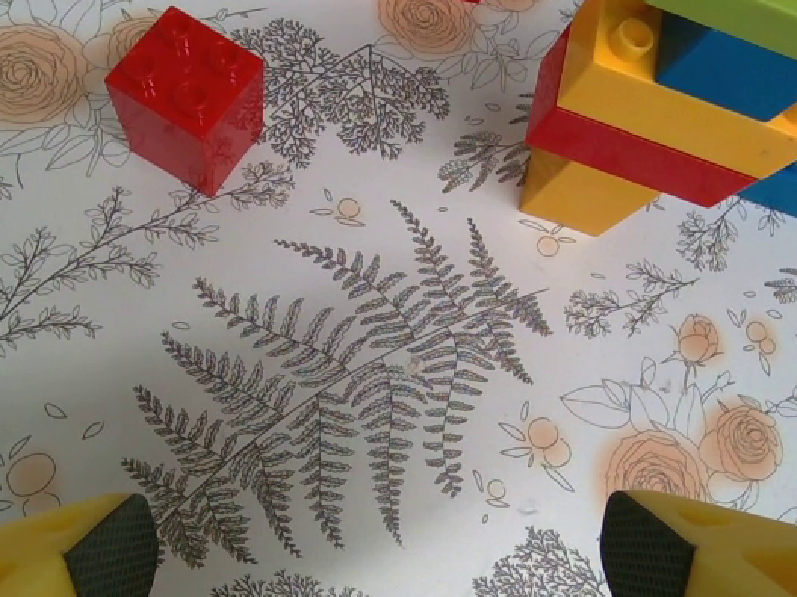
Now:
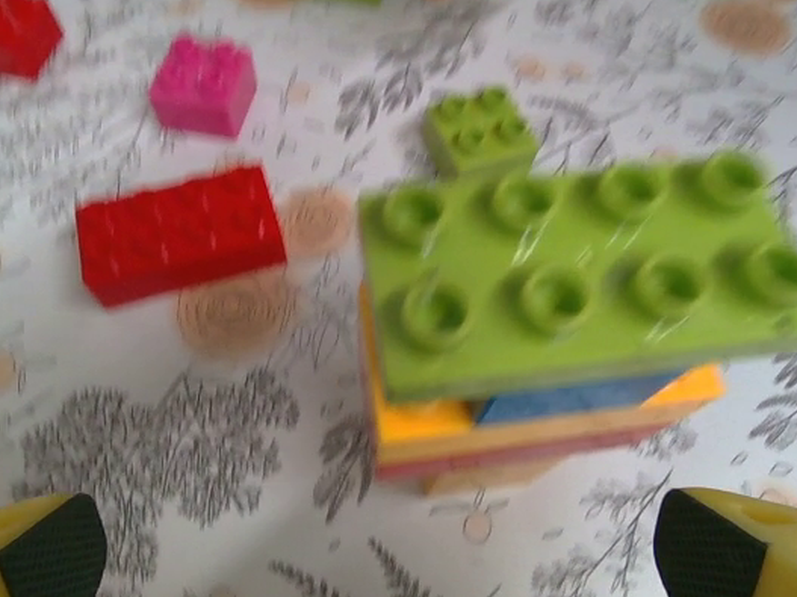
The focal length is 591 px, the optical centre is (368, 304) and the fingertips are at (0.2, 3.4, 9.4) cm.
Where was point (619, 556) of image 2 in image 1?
[637, 311]
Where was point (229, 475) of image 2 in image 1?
[382, 128]
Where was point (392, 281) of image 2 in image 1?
out of view
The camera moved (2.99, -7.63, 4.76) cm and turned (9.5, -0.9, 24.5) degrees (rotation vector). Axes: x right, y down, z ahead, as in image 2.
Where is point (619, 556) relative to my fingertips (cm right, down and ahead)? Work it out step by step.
Same point in image 1: (637, 311)
Lens distortion: small
With the camera's turn undone = (637, 311) rotated by (-9.5, 0.9, -24.5) degrees = (647, 291)
Shift in y = 291 − 556 = -265 px
Pixels from centre = 291 − 304 = -13 px
Depth = (focal length × move down − pixels from centre × move ahead) / shift = (591 × (-7.63) − (-13) × 4.76) / (-265) = (-4509.33 − (-61.88)) / (-265) = -4447.45 / (-265) = 16.8 cm
Right of the camera ≈ 7.2 cm
Down from the camera ≈ 7.3 cm
Offset = (right, down, depth) − fingertips = (7.2, 7.3, 16.8) − (0.2, 3.4, 9.4) = (7.0, 3.9, 7.4) cm
Between the fingers? no
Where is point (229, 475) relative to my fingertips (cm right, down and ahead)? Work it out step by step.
Same point in image 1: (382, 128)
Lens distortion: small
With the camera's turn undone = (382, 128) rotated by (-9.5, 0.9, -24.5) degrees = (339, 235)
Shift in y = 235 − 475 = -240 px
Pixels from centre = 235 − 304 = -69 px
Depth = (focal length × move down − pixels from centre × move ahead) / shift = (591 × (-7.63) − (-69) × 4.76) / (-240) = (-4509.33 − (-328.44)) / (-240) = -4180.89 / (-240) = 17.4 cm
Right of the camera = (x − centre x) × depth / focal length = (229 − 368) × 17.4 / 591 = -4.1 cm
Down from the camera = (y − centre y) × depth / focal length = (475 − 304) × 17.4 / 591 = 5.0 cm
Offset = (right, down, depth) − fingertips = (-4.1, 5.0, 17.4) − (0.2, 3.4, 9.4) = (-4.3, 1.6, 8.0) cm
Between the fingers? no
